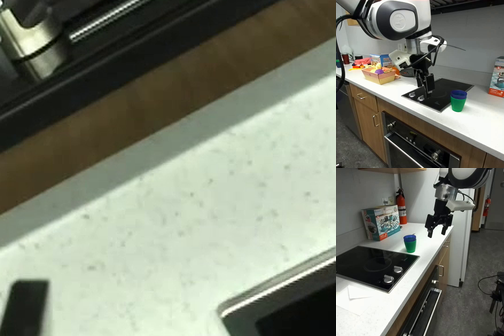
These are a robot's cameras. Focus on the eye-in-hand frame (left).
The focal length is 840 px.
From this vantage point, how far off is the point at (266, 240) (inches)?
=> roughly 13 inches
From this vantage point, how far off is the point at (4, 196) (inches)?
=> roughly 16 inches
From this vantage point, how far off is the point at (255, 160) (inches)?
=> roughly 12 inches
From this vantage point, how far off is the point at (245, 9) (inches)?
=> roughly 17 inches
From this vantage point, how far off is the point at (10, 39) (inches)?
=> roughly 18 inches
From this vantage point, how far off is the point at (76, 124) (inches)?
=> roughly 17 inches
The point at (209, 129) — depth (inches)?
=> roughly 12 inches
Give the 3D distance separating the point at (10, 39) and the point at (4, 196). Answer in inches.
=> roughly 4 inches
